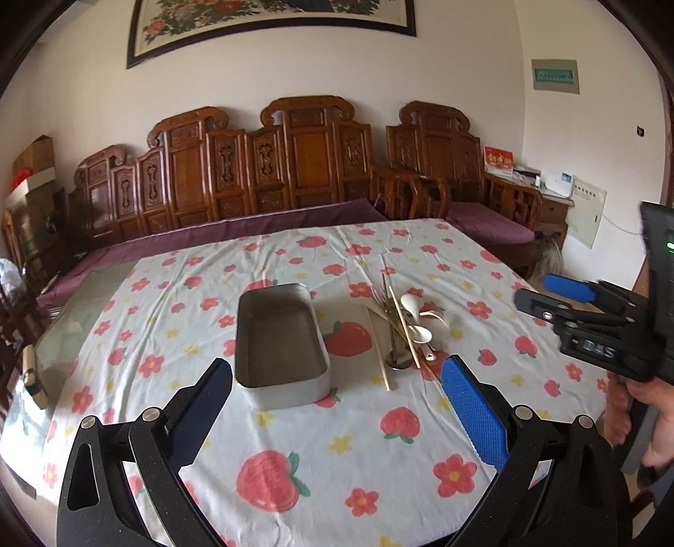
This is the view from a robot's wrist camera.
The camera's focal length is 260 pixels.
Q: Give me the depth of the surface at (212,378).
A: 93 millimetres.
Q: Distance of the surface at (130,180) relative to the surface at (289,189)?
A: 1024 millimetres.
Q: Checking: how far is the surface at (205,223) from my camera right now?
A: 1259 millimetres.
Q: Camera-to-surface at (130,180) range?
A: 1102 millimetres.
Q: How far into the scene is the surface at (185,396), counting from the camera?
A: 77 millimetres.
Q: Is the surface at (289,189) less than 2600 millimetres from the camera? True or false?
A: True.
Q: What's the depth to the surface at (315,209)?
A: 1293 millimetres.
